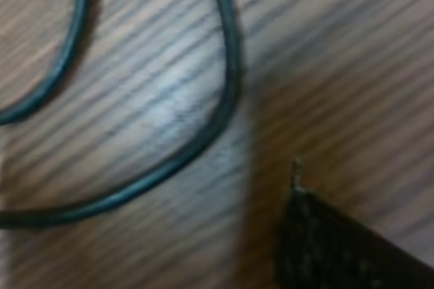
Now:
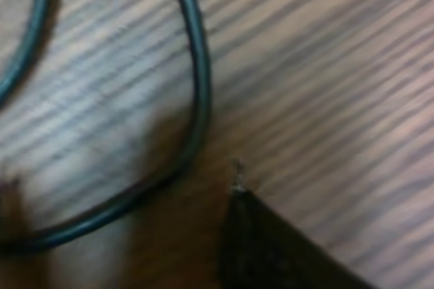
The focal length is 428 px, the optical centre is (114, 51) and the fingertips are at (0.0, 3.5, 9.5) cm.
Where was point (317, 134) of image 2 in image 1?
[367, 98]
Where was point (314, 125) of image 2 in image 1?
[364, 89]
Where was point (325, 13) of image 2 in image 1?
out of view
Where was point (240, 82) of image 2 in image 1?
[280, 52]
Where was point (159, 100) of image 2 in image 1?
[203, 75]
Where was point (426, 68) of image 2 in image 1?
out of view
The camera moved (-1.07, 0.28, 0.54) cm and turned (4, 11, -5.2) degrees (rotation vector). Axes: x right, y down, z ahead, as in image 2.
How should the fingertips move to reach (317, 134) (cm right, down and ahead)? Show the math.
Same point in image 1: (367, 98)
Lens distortion: small
Corrected for the turn = (367, 98) rotated by (-4, -11, 5.2) degrees = (262, 141)
Parallax in x = 262 − 317 = -55 px
Pixels from centre = 262 − 114 = 148 px
Depth = (focal length × move right − pixels from centre × move ahead) ÷ parallax = (428 × (-1.07) − 148 × 0.54) ÷ (-55) = (-457.96 − 79.92) ÷ (-55) = -537.88 ÷ (-55) = 9.8 cm
Right of the camera = (x − centre x) × depth ÷ focal length = (317 − 114) × 9.8 ÷ 428 = 4.6 cm
Down from the camera = (y − centre y) × depth ÷ focal length = (134 − 51) × 9.8 ÷ 428 = 1.9 cm
Offset = (right, down, depth) − fingertips = (4.6, 1.9, 9.8) − (0.0, 3.5, 9.5) = (4.6, -1.6, 0.3) cm
Between the fingers? maybe
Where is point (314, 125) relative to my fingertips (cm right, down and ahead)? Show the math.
Same point in image 1: (364, 89)
Lens distortion: small
Corrected for the turn = (364, 89) rotated by (-4, -11, 5.2) degrees = (260, 132)
Parallax in x = 260 − 314 = -54 px
Pixels from centre = 260 − 114 = 146 px
Depth = (focal length × move right − pixels from centre × move ahead) ÷ parallax = (428 × (-1.07) − 146 × 0.54) ÷ (-54) = (-457.96 − 78.84) ÷ (-54) = -536.8 ÷ (-54) = 9.9 cm
Right of the camera = (x − centre x) × depth ÷ focal length = (314 − 114) × 9.9 ÷ 428 = 4.6 cm
Down from the camera = (y − centre y) × depth ÷ focal length = (125 − 51) × 9.9 ÷ 428 = 1.7 cm
Offset = (right, down, depth) − fingertips = (4.6, 1.7, 9.9) − (0.0, 3.5, 9.5) = (4.6, -1.8, 0.4) cm
Between the fingers? maybe
